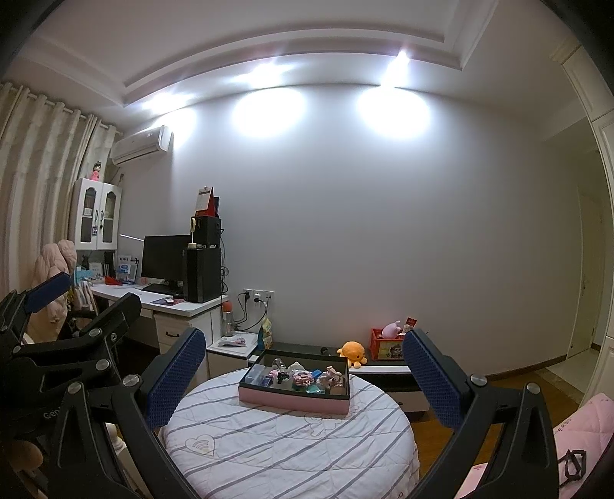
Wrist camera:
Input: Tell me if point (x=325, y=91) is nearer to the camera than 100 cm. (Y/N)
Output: N.
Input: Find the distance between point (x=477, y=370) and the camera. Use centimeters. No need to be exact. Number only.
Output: 148
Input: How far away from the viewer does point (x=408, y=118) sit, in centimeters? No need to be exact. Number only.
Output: 152
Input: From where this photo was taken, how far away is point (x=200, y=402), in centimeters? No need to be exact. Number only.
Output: 48
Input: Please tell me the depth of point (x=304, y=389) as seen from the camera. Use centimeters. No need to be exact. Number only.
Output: 56
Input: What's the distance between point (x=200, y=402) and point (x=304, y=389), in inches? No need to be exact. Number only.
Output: 11
